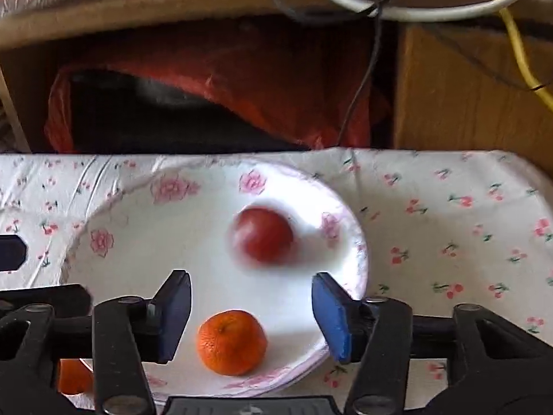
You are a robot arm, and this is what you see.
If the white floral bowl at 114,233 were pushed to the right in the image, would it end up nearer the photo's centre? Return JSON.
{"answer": "yes"}
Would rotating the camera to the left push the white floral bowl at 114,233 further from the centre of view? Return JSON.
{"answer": "no"}
